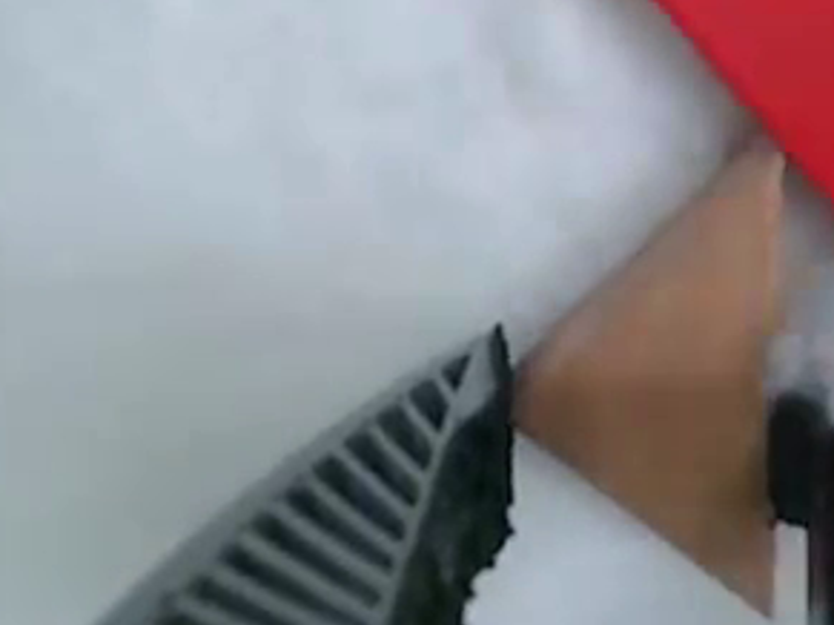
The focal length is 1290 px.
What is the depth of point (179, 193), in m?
0.115
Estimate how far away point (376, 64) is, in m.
0.111
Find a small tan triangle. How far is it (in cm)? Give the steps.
Location: (643, 388)
Opposite edges: (526, 370), (761, 379)
Span in pixels = √((761 − 526)² + (379 − 370)²) = 235 px
Physical span ≈ 2.1 cm
Depth = focal length × physical span / span in pixels = 1290 × 2.1 / 235 = 11.5 cm
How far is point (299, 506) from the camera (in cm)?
9.9
